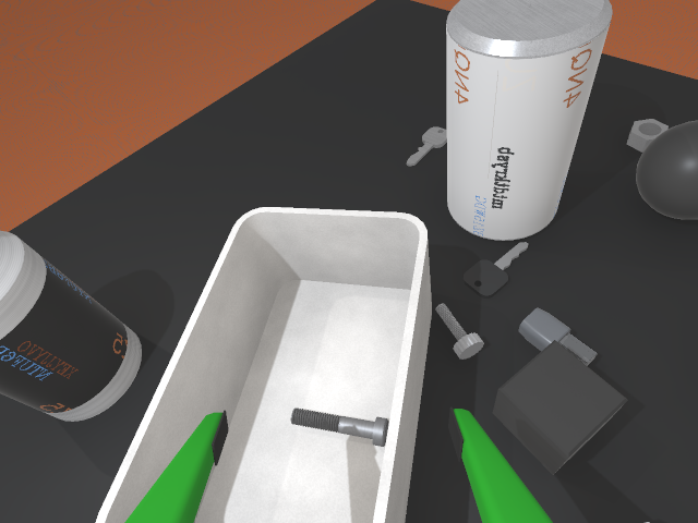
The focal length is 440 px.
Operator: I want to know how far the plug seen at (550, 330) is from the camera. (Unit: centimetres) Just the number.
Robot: 21.4
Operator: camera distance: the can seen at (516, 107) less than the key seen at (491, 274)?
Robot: yes
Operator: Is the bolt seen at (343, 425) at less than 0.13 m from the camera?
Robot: no
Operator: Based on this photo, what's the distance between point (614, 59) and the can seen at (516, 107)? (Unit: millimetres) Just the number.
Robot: 229
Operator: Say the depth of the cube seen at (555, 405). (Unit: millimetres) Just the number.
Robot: 174
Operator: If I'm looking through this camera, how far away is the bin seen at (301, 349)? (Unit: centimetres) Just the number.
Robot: 24.4
